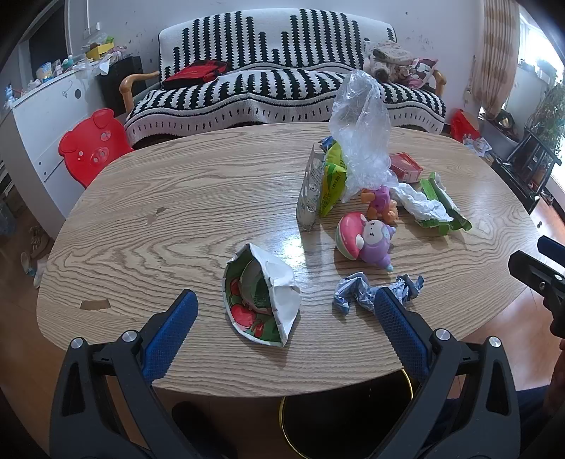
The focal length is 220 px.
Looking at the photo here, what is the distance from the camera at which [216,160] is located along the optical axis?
15.65 inches

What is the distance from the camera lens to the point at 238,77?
31.86 inches

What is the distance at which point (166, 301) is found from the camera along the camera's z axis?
0.21 m

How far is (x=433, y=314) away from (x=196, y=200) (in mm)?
368

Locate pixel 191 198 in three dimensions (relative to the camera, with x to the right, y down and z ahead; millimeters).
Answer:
(-148, -50, 327)

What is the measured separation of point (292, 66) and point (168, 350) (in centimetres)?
140.4

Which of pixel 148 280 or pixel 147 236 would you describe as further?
pixel 147 236

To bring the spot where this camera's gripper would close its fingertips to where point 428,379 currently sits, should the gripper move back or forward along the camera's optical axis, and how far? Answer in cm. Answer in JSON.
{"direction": "back", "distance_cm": 8.7}

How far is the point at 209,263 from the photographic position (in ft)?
0.82

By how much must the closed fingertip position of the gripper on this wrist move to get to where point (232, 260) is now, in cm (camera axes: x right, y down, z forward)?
(-4.8, -0.5, 7.0)

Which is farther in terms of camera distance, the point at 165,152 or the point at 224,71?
the point at 224,71

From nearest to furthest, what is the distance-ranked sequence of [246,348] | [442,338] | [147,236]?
[442,338]
[246,348]
[147,236]

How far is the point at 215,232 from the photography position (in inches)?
10.99

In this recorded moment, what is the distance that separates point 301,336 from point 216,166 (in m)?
0.33

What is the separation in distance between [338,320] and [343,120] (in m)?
0.23

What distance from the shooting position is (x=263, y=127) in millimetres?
490

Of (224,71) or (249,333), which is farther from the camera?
(224,71)

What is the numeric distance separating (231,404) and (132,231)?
0.52m

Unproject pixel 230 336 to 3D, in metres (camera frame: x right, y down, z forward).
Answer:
(-0.053, 0.107, 0.193)

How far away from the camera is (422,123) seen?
854mm

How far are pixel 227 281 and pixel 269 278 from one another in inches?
2.43

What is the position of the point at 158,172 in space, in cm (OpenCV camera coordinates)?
(-25.7, -11.6, 38.4)

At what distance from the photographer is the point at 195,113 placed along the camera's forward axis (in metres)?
0.76

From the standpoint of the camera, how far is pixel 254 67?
101.5cm

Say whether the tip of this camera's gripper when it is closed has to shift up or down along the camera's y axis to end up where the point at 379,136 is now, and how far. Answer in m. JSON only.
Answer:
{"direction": "up", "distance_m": 0.134}

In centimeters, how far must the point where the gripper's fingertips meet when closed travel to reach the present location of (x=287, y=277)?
5.4

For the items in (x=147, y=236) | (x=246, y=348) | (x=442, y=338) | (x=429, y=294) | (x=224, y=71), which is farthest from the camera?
(x=224, y=71)
